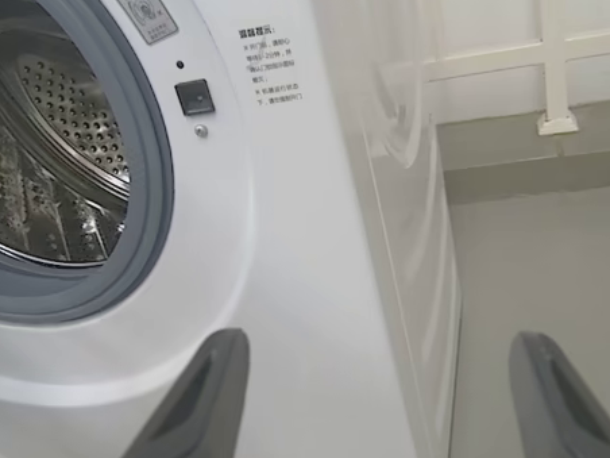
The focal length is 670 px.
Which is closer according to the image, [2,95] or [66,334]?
[66,334]

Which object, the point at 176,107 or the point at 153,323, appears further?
the point at 153,323

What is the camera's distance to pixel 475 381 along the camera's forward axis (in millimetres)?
785

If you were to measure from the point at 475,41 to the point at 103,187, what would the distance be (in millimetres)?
722

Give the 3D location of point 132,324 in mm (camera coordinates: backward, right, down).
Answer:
(-553, -140, 79)

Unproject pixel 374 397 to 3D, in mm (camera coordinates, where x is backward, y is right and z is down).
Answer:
(-505, 53, 130)

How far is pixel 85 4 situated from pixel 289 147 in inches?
5.95

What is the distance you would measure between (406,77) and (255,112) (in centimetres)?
25.0

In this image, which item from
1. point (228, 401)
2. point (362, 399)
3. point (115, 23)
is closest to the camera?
point (228, 401)

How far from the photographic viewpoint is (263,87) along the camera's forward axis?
0.40 meters

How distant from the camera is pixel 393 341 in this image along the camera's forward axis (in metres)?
0.48

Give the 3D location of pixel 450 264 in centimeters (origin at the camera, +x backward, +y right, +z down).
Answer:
(-80.7, 17.8, 4.5)

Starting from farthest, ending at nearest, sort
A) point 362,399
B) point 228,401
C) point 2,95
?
point 2,95 > point 362,399 > point 228,401

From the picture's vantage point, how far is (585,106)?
1.27 meters

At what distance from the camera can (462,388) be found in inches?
30.78

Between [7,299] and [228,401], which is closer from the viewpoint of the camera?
[228,401]

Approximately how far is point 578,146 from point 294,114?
878 mm

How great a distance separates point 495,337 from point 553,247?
0.758ft

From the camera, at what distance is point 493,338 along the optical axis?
846mm

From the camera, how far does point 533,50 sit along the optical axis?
3.697 ft

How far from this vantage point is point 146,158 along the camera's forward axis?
18.10 inches

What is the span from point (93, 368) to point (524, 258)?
2.172ft

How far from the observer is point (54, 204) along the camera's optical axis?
76.9 cm
